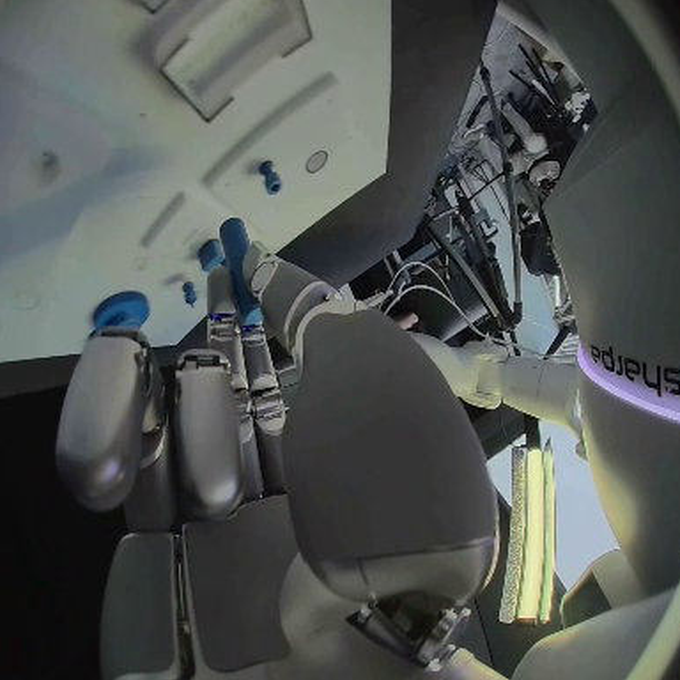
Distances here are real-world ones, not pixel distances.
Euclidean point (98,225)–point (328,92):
175 mm.
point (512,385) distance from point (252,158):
566 mm.
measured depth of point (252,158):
149 mm.
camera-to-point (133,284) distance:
169 mm.
